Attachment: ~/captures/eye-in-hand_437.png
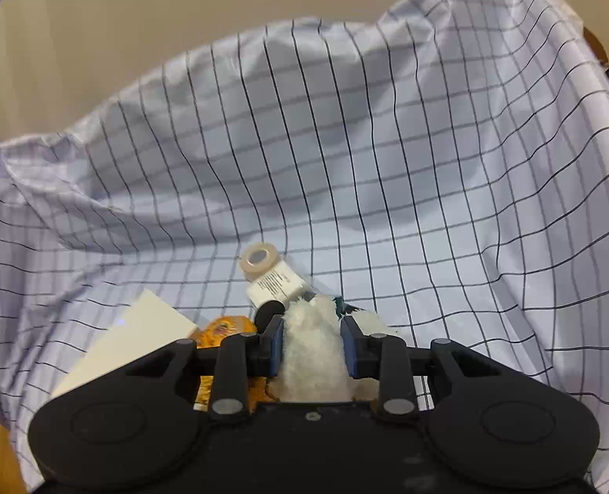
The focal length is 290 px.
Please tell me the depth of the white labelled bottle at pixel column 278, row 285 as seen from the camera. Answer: Approximately 30.5 centimeters.
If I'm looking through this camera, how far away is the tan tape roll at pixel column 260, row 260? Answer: Approximately 34.0 centimeters.
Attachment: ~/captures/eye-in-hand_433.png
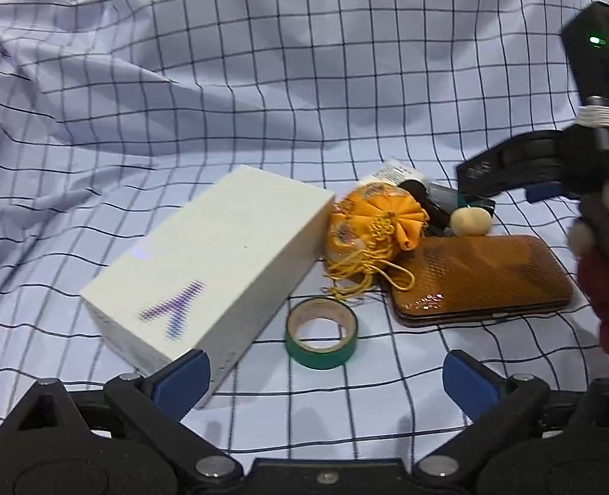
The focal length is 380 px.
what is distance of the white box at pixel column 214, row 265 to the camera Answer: Approximately 22.7 centimeters.
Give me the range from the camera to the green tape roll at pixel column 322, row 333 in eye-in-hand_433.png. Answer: Approximately 25.1 centimeters.
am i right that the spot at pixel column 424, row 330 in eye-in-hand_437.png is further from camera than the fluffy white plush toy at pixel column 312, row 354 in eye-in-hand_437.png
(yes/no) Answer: Yes.
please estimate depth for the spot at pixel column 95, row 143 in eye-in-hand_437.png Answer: Approximately 29.9 centimeters.
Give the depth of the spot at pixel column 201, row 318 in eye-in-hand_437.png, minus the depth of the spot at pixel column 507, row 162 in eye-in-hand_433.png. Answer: 13.5 centimeters.
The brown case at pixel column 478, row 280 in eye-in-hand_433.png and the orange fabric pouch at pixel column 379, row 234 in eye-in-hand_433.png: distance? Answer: Approximately 8.4 centimeters.
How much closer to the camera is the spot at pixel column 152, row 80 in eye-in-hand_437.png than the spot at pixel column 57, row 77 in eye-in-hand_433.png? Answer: 5.5 centimeters.
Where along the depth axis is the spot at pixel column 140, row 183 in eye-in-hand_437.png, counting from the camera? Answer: Approximately 34.2 centimeters.
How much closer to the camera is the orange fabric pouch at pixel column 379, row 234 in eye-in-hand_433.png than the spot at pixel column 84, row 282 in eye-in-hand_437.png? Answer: 12.4 centimeters.
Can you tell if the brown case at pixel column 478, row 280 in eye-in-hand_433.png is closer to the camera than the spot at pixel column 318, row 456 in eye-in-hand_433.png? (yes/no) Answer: No.
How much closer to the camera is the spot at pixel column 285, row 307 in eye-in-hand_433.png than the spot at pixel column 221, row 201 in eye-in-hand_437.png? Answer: 9.7 centimeters.
